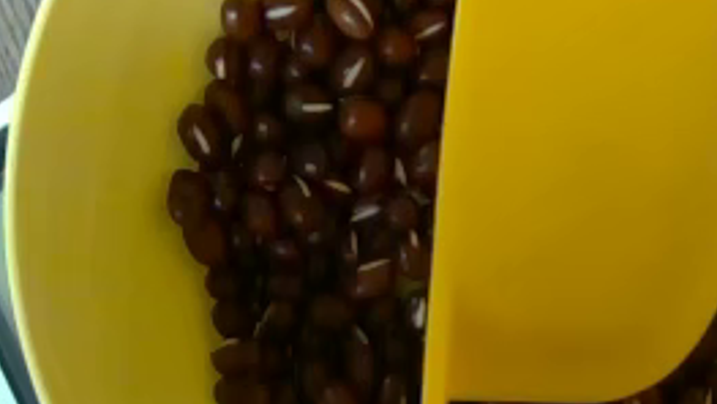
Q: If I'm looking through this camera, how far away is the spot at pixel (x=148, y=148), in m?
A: 0.125m.
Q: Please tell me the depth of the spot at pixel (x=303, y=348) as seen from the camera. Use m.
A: 0.131m.
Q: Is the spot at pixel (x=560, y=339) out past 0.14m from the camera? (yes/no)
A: No.
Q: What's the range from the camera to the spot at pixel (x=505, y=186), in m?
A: 0.095m.
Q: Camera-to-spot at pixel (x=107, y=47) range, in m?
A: 0.116m.
